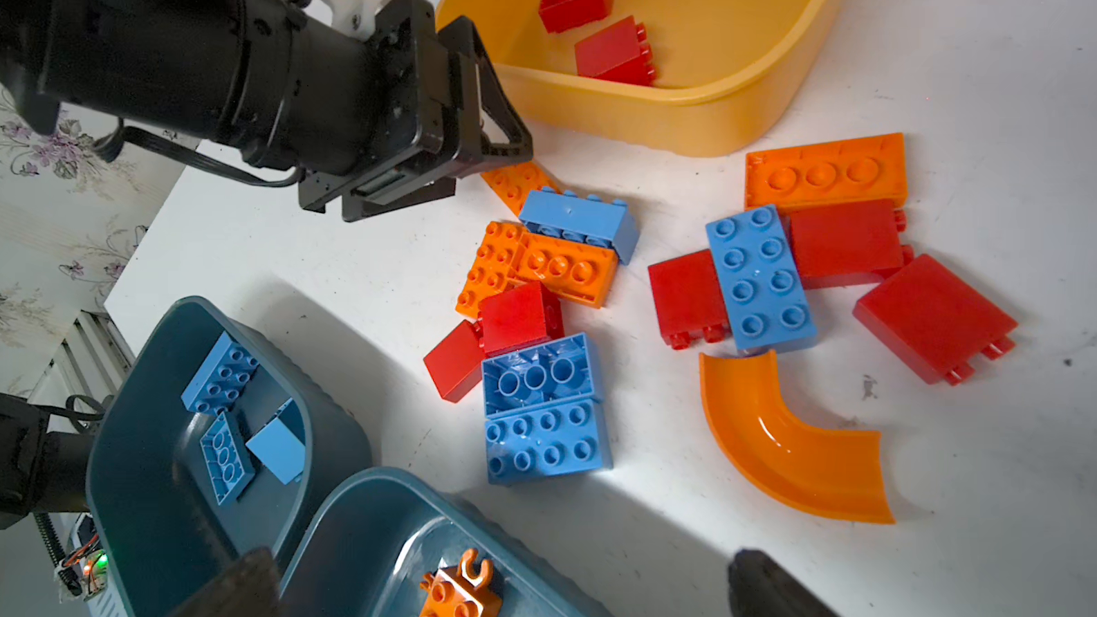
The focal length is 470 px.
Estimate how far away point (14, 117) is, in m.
0.546
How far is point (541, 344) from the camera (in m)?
0.254
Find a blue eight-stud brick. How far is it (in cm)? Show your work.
Location: (757, 277)
Opposite edges: (738, 214), (778, 345)
Size in pixels = sqrt((778 - 738)^2 + (345 - 214)^2) = 137 px
Physical size: about 6.2 cm
Distance from the camera = focal length * physical size / size in pixels = 470 * 6.2 / 137 = 21.3 cm
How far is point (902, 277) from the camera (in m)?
0.193
